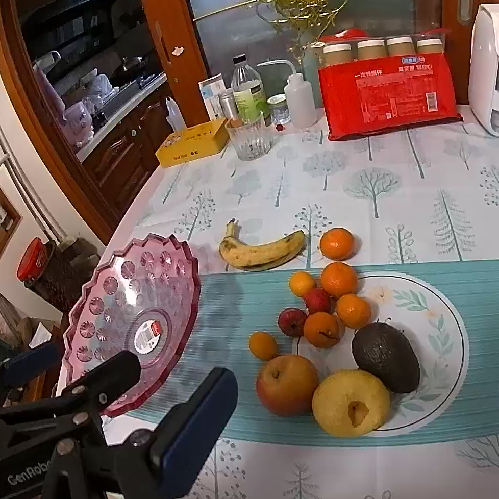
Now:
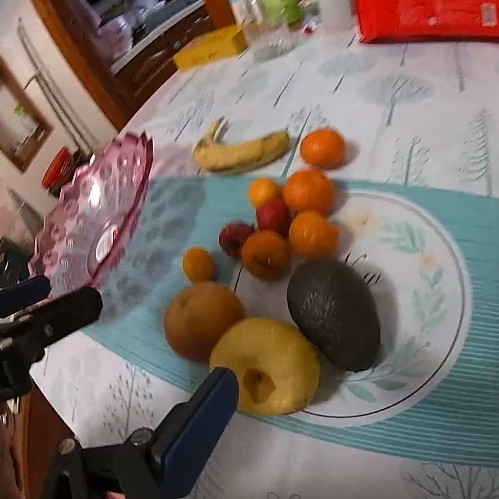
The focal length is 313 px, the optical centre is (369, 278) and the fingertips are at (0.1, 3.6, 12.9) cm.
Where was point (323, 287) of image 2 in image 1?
[383, 340]
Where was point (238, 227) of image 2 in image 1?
[294, 311]
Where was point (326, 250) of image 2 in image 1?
[366, 318]
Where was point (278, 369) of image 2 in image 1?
[369, 397]
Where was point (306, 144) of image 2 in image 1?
[326, 242]
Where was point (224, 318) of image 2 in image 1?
[311, 378]
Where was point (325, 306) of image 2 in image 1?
[388, 352]
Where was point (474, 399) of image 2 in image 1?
[486, 392]
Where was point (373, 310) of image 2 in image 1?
[412, 350]
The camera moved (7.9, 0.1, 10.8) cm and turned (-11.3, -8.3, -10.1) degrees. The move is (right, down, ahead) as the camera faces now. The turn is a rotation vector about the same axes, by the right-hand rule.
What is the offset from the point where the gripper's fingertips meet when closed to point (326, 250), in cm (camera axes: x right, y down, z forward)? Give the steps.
In image 1: (366, 318)
Lens distortion: small
Without the rotation = (366, 318) rotated by (11.3, 8.3, 10.1) degrees = (410, 259)
Disparity in x = 410 - 326 = 84 px
Pixels from centre = 410 - 369 = 41 px
Depth = (focal length × move right - pixels from centre × move ahead) / disparity = (313 × 7.9 - 41 × 10.8) / 84 = (2472.7 - 442.8) / 84 = 2029.9 / 84 = 24.2 cm
Right of the camera = (x - centre x) × depth / focal length = (326 - 369) × 24.2 / 313 = -3.3 cm
Down from the camera = (y - centre y) × depth / focal length = (250 - 278) × 24.2 / 313 = -2.2 cm
From the fingertips = (right, down, depth) - fingertips = (-3.3, -2.2, 24.2) - (0.1, 3.6, 12.9) = (-3.4, -5.8, 11.3) cm
Between the fingers? no
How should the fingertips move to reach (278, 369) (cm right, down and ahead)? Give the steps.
In image 1: (369, 397)
Lens distortion: small
Without the rotation = (369, 397) rotated by (11.3, 8.3, 10.1) degrees = (399, 333)
Disparity in x = 399 - 278 = 121 px
Pixels from centre = 399 - 369 = 30 px
Depth = (focal length × move right - pixels from centre × move ahead) / disparity = (313 × 7.9 - 30 × 10.8) / 121 = (2472.7 - 324) / 121 = 2148.7 / 121 = 17.8 cm
Right of the camera ≈ -5.5 cm
Down from the camera ≈ 5.5 cm
From the fingertips = (right, down, depth) - fingertips = (-5.5, 5.5, 17.8) - (0.1, 3.6, 12.9) = (-5.6, 1.9, 4.9) cm
Between the fingers? no
